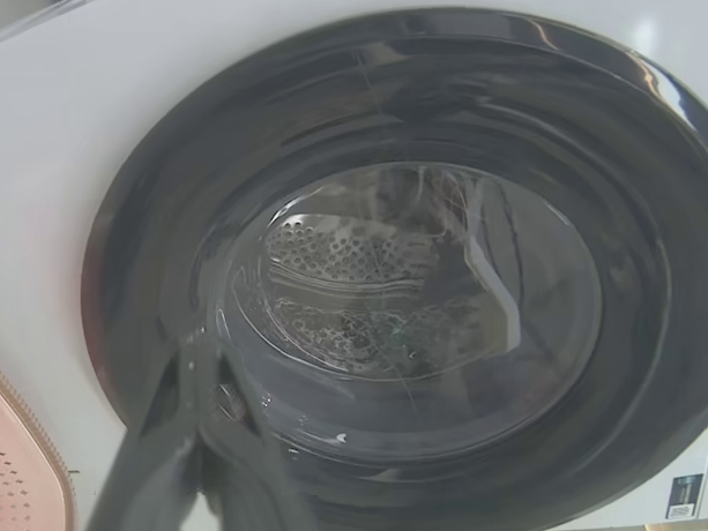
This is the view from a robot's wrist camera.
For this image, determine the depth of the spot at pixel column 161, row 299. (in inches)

16.5 in.

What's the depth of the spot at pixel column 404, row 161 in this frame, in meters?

0.393 m.

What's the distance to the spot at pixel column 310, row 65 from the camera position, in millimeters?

336 mm.

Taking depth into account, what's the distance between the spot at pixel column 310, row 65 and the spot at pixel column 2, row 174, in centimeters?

24.9 cm.

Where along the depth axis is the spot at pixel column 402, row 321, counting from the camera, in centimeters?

51.0 cm.

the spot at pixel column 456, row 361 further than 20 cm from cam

Yep.

